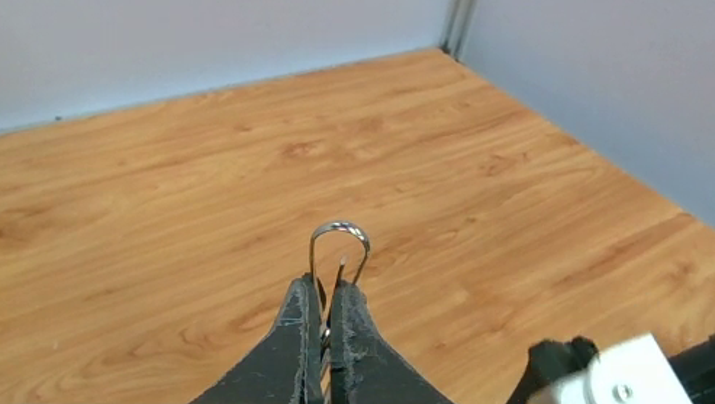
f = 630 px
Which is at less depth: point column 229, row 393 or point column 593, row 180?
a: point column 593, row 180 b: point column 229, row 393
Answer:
b
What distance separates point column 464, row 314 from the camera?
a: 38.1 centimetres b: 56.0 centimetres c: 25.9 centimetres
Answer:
b
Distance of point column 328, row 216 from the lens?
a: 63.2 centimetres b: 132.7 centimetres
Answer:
a
